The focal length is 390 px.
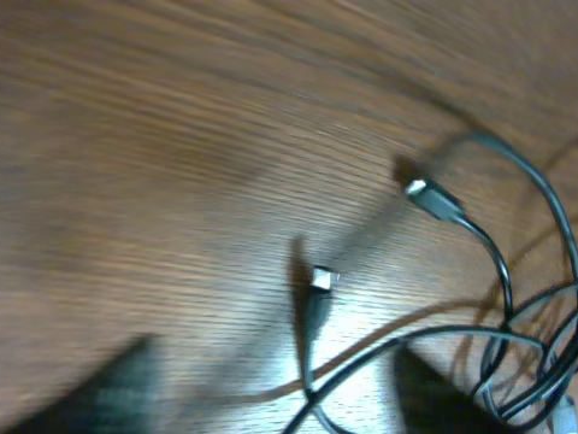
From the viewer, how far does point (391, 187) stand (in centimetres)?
14.3

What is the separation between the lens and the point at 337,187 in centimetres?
13.3

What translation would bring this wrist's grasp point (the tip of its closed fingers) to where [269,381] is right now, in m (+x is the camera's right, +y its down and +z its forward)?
(-0.005, 0.027, 0.049)

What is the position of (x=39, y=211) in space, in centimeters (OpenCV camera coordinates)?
(-6.4, -0.1, 9.8)

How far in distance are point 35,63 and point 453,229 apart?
0.498ft

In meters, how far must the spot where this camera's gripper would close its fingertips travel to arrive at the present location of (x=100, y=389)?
0.042

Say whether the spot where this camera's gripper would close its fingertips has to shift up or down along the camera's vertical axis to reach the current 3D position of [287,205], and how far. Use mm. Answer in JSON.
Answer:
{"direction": "up", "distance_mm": 38}

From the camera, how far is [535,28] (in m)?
0.151

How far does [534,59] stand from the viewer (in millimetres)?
155

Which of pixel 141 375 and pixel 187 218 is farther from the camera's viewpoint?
pixel 187 218

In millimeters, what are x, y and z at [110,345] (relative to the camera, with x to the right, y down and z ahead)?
(-54, 38, 115)

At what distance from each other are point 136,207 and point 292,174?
0.048m

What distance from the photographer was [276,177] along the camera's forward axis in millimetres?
123

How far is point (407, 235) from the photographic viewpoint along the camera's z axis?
0.152m

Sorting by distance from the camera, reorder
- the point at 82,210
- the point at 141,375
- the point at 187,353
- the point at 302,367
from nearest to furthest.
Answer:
1. the point at 141,375
2. the point at 82,210
3. the point at 187,353
4. the point at 302,367

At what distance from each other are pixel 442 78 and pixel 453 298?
9.3cm

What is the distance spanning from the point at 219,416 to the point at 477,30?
6.52 inches

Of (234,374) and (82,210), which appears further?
(234,374)

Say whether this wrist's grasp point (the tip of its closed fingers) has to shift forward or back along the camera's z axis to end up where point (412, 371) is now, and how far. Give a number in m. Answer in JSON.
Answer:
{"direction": "back", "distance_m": 0.018}

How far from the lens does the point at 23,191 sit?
0.096 m

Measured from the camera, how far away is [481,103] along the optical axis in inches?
5.90

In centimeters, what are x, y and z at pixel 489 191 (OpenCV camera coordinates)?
(8.4, -1.1, 16.4)

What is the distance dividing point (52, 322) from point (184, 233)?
44 millimetres

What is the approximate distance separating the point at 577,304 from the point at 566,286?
0.023 meters

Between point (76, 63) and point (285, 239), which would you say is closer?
point (76, 63)

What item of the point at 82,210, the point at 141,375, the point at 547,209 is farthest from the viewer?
the point at 547,209

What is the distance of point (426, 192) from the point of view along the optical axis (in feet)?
0.483
